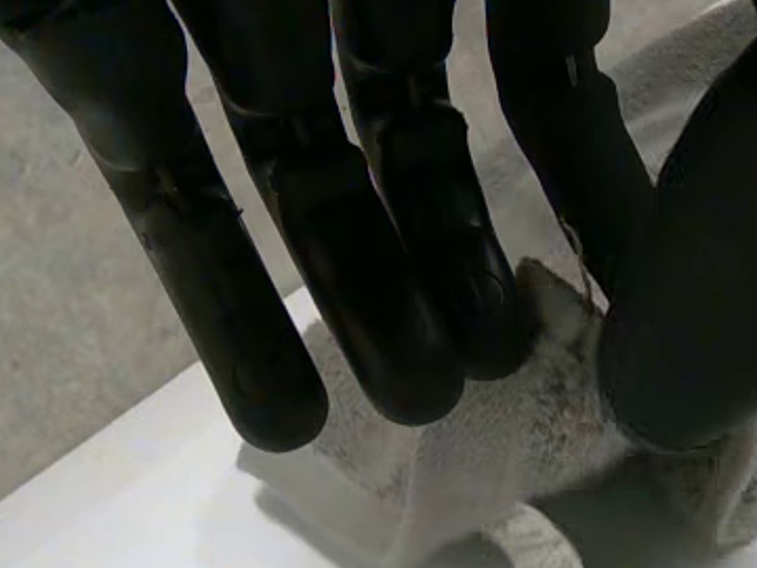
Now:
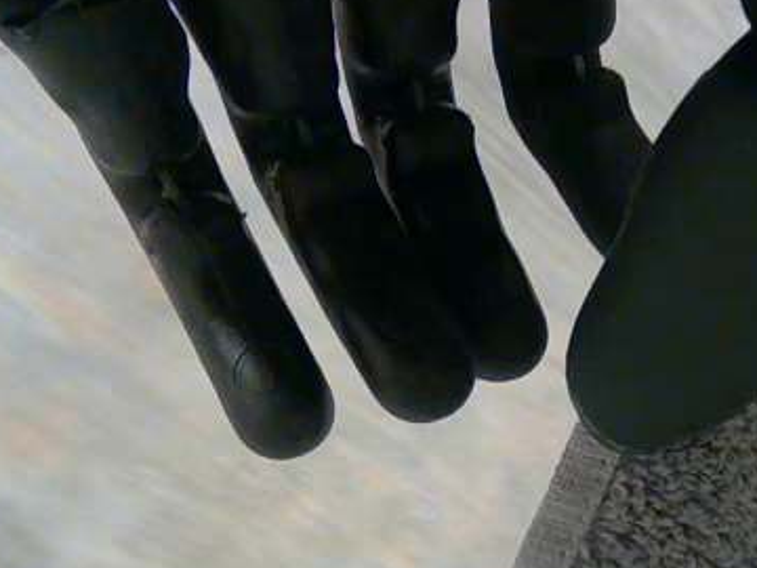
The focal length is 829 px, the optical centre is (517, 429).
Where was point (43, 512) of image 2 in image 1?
out of view
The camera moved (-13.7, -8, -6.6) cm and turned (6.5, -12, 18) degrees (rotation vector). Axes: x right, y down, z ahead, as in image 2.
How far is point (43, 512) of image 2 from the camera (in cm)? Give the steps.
In image 1: out of view, so can't triangulate
Estimated depth ~ 58.0 cm
